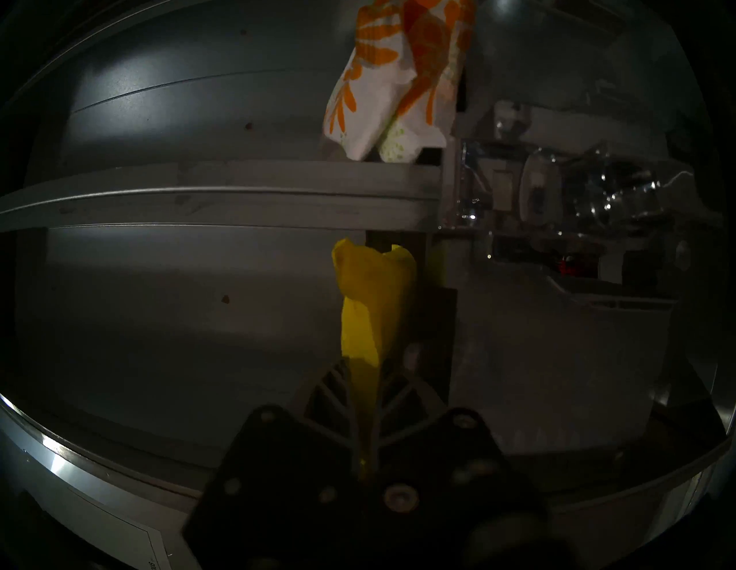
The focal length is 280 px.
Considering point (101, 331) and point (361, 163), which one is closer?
point (361, 163)

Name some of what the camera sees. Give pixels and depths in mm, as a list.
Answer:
- grey divider (223, 198): 103 mm

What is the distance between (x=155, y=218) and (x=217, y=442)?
0.17 meters

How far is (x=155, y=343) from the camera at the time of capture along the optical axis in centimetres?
18.9

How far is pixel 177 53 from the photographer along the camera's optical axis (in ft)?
0.57

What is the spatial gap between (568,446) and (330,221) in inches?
5.03

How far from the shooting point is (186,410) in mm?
193

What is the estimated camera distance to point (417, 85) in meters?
0.08

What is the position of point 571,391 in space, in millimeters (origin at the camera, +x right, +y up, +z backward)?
(76, -39, -94)

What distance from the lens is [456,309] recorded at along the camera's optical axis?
94 mm

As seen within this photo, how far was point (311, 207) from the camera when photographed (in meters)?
0.10

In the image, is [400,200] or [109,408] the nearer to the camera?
[400,200]

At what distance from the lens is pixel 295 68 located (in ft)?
0.58

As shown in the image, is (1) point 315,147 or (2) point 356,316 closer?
(2) point 356,316

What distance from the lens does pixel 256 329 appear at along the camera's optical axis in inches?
7.33

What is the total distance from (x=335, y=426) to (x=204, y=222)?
9.0cm

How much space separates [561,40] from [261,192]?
0.14 metres

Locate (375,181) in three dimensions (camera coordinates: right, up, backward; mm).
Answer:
(3, 38, -99)
